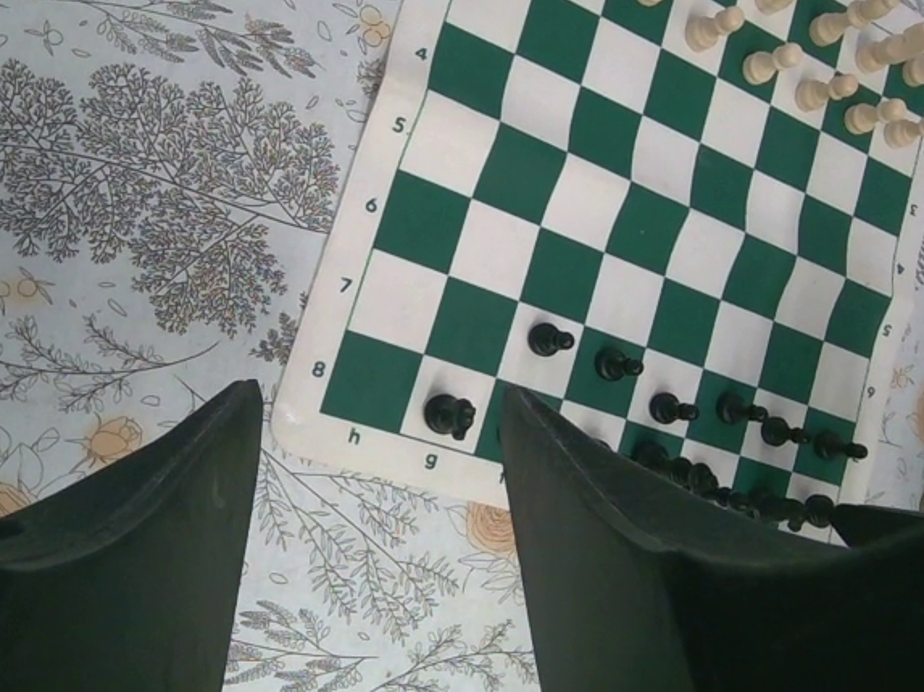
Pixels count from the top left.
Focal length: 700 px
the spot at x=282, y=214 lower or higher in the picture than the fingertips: Higher
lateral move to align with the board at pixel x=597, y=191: Right 10.0 centimeters
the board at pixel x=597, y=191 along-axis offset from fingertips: 17.9 centimeters
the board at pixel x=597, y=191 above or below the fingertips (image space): Above
